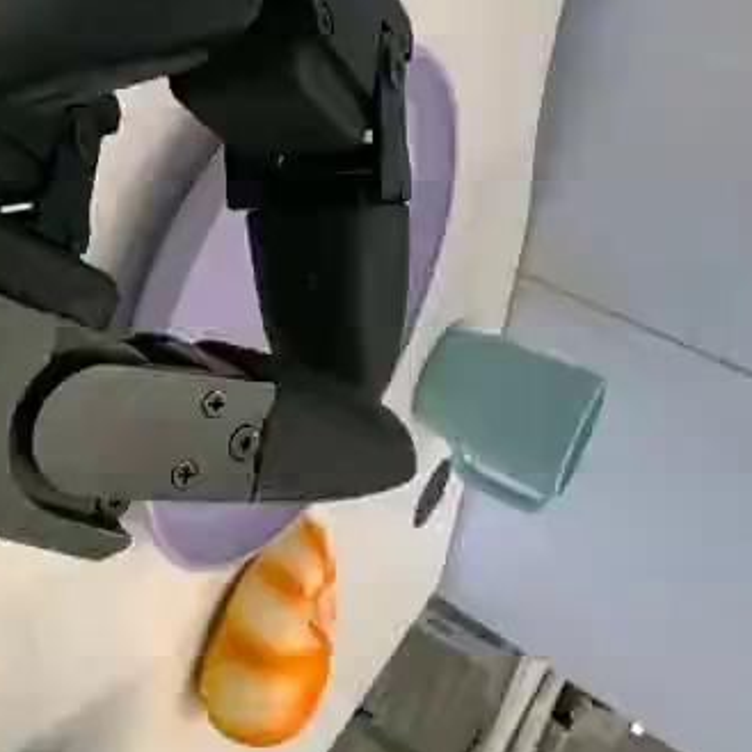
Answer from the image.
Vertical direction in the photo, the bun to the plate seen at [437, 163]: up.
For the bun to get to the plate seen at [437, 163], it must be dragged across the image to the right.
